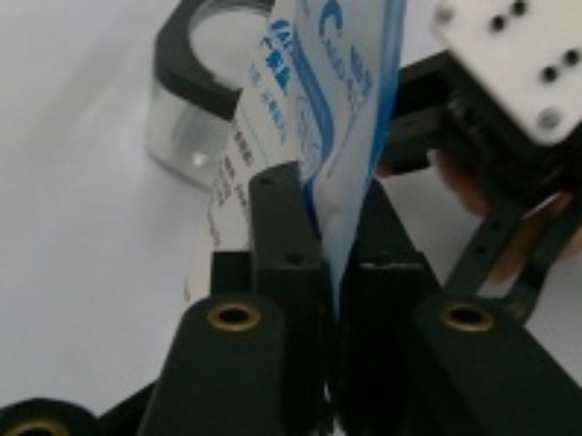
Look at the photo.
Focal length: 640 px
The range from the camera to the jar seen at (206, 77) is 26.0 centimeters.
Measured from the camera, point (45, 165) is 31.1 centimeters away.
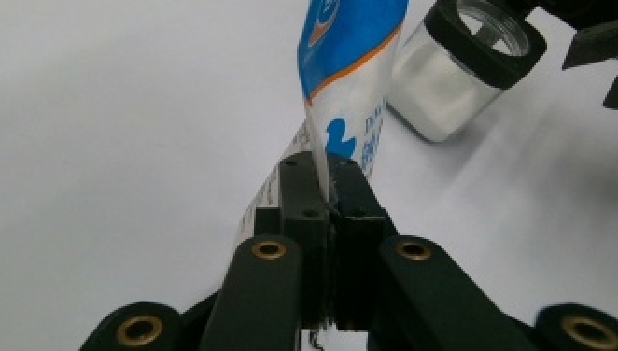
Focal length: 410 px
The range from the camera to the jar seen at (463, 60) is 26.3 centimeters.
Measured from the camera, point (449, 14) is 26.1 centimeters away.
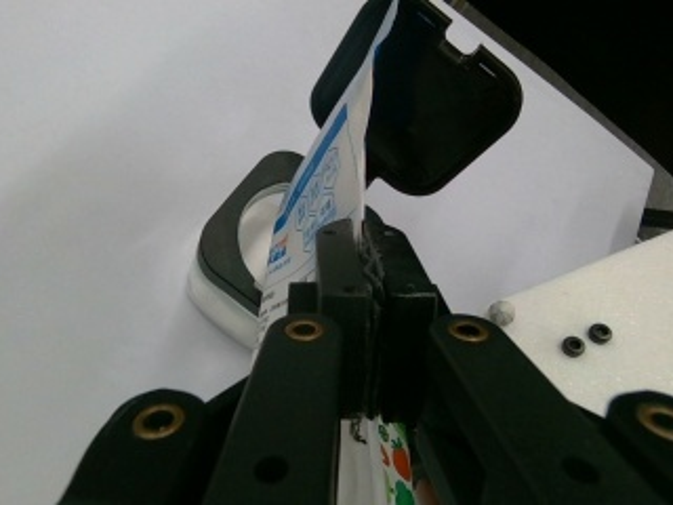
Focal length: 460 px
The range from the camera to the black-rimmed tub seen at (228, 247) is 18.9 centimeters.
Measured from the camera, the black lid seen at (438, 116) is 18.5 centimeters away.
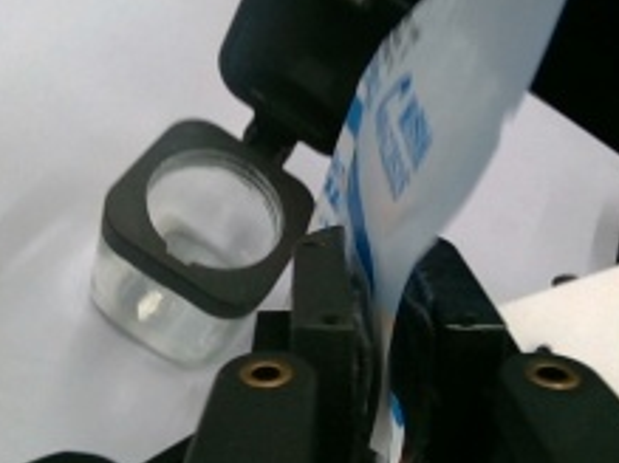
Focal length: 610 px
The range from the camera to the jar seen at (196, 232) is 32.7 centimeters.
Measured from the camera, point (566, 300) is 17.2 centimeters away.
